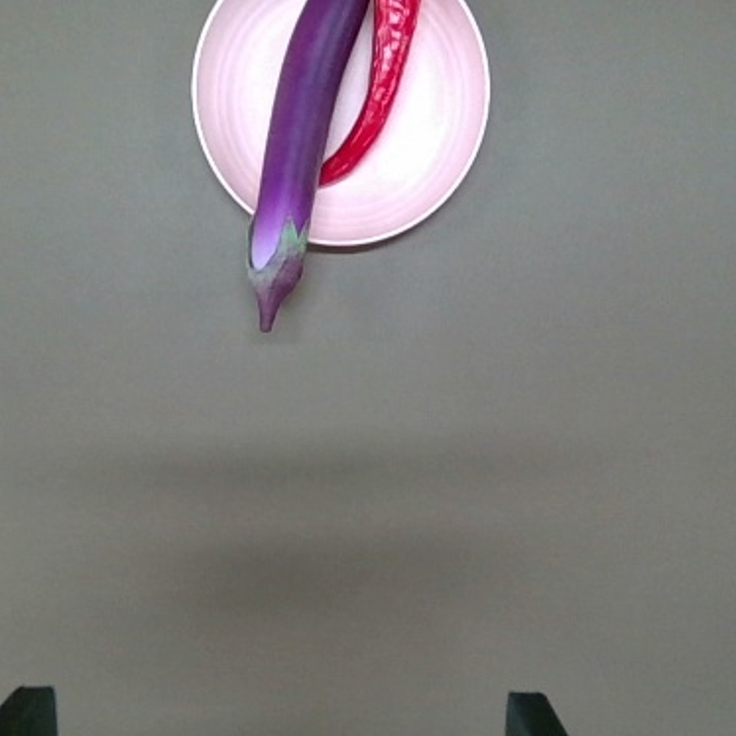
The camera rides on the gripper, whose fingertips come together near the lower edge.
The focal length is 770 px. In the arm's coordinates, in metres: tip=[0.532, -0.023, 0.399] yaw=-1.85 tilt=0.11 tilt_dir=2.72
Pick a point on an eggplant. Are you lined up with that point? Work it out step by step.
Eggplant: pixel (304, 115)
Going straight down, the gripper lands at: (327, 393)
Gap right in the image ≈ -0.010 m
Gap up in the image ≈ 0.185 m
Image right, in the arm's axes = (cos(yaw), sin(yaw)) = (cos(-1.85), sin(-1.85)) = (-0.276, -0.961)
Image up, in the arm's axes = (-sin(yaw), cos(yaw)) = (0.961, -0.276)
Move = gap right · image right + gap up · image up = -0.010 · (-0.276, -0.961) + 0.185 · (0.961, -0.276) = (0.181, -0.041) m
Goal = tip + move = (0.532, -0.023) + (0.181, -0.041) = (0.713, -0.064) m
Length of the move = √(0.181² + (-0.041)²) = 0.186 m
Lined up (within 0.02 m)? 0.186 ≥ 0.02, so no
